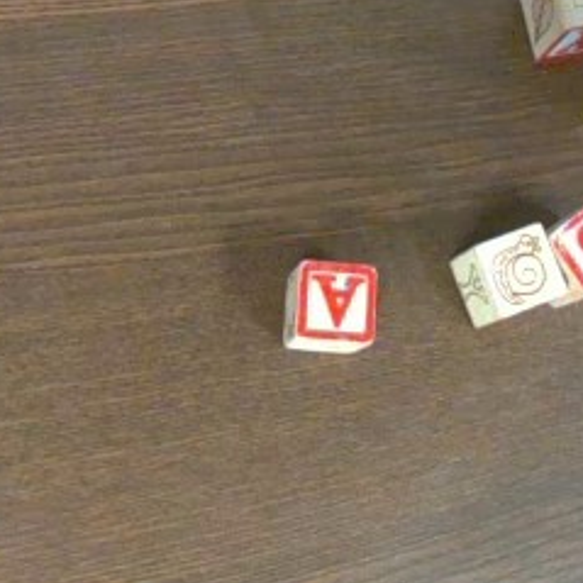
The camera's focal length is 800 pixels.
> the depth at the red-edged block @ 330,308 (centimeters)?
~29.5 centimeters
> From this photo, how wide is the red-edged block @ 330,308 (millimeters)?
~33 millimeters
